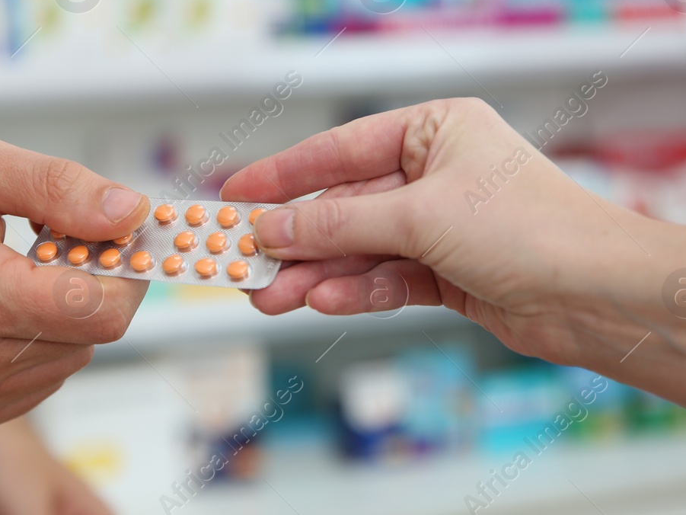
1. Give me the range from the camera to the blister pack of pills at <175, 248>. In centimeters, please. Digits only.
39.3
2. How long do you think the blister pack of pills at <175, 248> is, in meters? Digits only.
0.095
